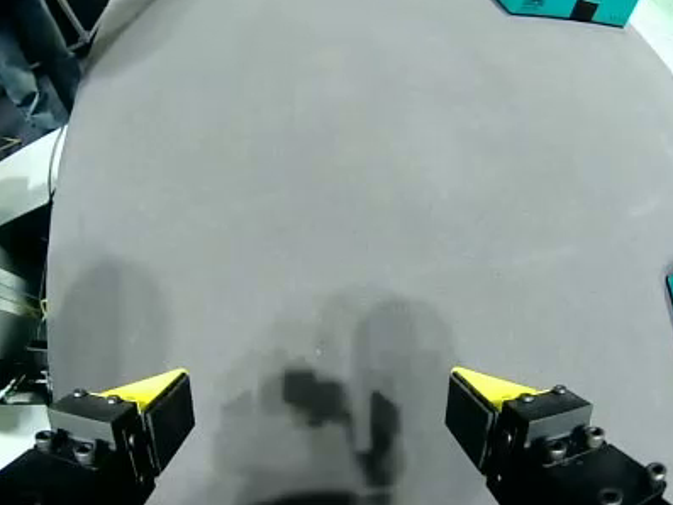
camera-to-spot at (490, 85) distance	336 mm
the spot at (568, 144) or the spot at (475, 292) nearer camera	the spot at (475, 292)
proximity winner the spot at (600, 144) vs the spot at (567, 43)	the spot at (600, 144)
